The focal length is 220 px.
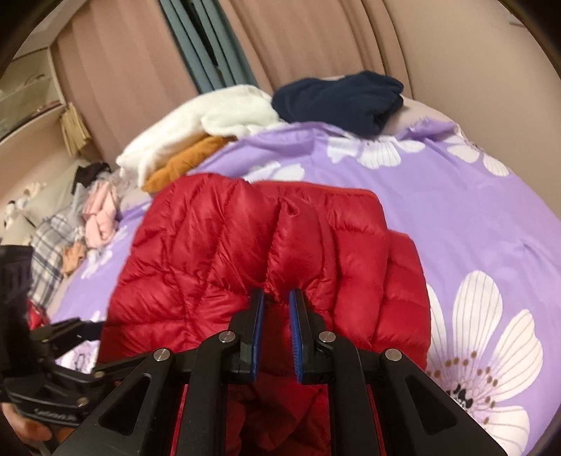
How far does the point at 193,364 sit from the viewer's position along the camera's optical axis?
0.065 metres

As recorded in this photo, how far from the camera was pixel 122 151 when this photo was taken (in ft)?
4.044

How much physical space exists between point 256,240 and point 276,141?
40.9cm

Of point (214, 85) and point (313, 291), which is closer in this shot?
point (313, 291)

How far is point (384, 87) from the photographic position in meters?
0.350

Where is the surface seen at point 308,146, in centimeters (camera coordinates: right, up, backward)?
(6.6, 21.5, -46.0)

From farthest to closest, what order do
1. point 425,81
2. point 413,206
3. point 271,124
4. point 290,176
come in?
point 425,81, point 271,124, point 290,176, point 413,206

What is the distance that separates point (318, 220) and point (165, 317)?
0.380 feet

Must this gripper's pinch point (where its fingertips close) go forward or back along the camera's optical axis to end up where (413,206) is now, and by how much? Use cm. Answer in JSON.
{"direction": "forward", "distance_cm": 11.7}

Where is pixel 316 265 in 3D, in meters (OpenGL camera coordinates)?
(0.021, -0.014, -0.119)

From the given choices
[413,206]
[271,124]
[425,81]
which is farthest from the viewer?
[425,81]

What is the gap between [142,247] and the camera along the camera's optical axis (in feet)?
0.468

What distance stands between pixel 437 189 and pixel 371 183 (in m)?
0.108

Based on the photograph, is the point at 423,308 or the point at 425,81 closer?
the point at 423,308

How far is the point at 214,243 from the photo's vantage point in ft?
0.415

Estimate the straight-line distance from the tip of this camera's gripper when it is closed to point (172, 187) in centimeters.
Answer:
12.3

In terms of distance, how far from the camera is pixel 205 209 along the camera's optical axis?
13.1 cm

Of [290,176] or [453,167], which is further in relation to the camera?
[290,176]

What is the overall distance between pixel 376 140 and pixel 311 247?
1.245 feet

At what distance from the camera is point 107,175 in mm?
1148

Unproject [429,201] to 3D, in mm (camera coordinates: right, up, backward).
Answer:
(205, 53, -241)

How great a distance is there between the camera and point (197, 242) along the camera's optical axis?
0.126m

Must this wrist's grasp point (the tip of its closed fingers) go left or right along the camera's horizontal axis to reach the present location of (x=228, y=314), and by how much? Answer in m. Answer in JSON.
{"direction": "left", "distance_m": 0.031}

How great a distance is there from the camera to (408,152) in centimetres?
33.9

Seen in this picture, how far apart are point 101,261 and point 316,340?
0.742m

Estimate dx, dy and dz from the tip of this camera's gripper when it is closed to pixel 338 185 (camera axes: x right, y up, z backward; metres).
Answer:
(0.096, 0.127, -0.210)

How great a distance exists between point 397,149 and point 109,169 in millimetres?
1799
